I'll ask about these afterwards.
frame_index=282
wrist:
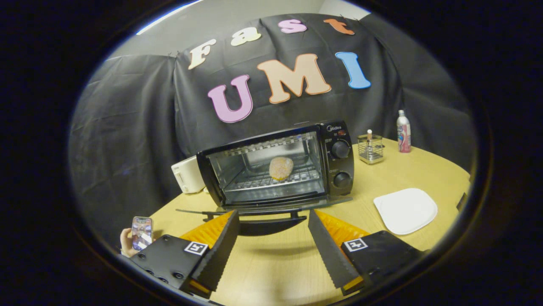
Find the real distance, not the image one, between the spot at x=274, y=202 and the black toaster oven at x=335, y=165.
16.8cm
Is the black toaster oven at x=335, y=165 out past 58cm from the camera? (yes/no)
No
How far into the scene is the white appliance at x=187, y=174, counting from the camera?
51.5cm
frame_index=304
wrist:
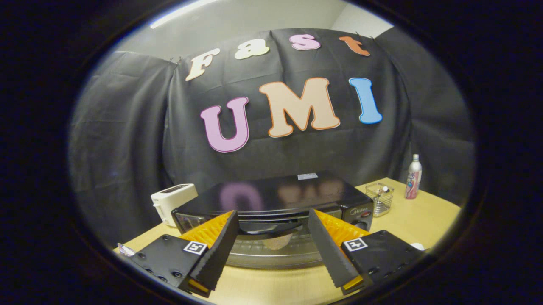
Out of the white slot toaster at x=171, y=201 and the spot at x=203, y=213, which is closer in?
The spot at x=203, y=213
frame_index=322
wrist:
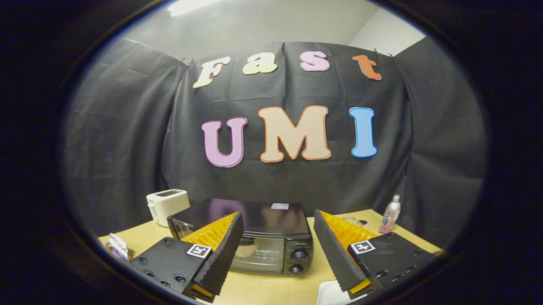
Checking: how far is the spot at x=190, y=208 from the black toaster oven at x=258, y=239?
25.1cm
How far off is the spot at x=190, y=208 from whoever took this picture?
34.4cm
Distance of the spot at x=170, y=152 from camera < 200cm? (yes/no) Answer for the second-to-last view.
Yes
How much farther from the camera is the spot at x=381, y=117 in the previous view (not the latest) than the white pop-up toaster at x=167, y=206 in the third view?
10.0cm
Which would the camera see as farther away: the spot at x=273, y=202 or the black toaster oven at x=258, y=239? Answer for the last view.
The spot at x=273, y=202
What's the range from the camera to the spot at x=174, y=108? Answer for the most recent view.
83.1cm
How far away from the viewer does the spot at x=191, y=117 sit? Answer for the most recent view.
81.7cm
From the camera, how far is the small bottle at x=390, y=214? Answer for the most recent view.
33.9cm
